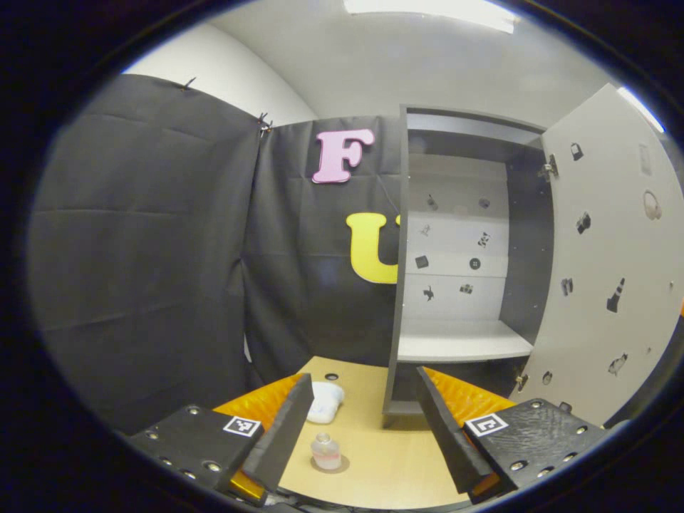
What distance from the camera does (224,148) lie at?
0.944 meters

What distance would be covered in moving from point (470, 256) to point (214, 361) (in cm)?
118.6

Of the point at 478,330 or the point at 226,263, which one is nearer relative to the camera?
the point at 478,330

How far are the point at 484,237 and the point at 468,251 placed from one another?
8.3cm

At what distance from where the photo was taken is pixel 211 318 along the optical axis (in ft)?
2.848

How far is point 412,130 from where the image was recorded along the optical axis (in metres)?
0.456

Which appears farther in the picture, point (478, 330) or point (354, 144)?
point (354, 144)

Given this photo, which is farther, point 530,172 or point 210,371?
point 210,371

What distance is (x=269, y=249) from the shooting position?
1.047 metres

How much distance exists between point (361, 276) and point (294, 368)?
2.241 ft

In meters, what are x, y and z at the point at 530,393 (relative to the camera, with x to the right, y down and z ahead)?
(0.452, 0.391, 0.309)

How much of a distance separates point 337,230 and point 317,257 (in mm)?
162

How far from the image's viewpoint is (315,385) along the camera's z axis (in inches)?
25.62

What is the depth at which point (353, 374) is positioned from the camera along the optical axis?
901 mm

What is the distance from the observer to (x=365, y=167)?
0.988m

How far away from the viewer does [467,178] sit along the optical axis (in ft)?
2.205

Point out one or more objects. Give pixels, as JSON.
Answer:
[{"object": "bottle", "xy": [326, 452]}, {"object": "worktop", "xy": [387, 455]}]

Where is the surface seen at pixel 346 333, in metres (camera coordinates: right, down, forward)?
(0.016, 0.401, 0.997)
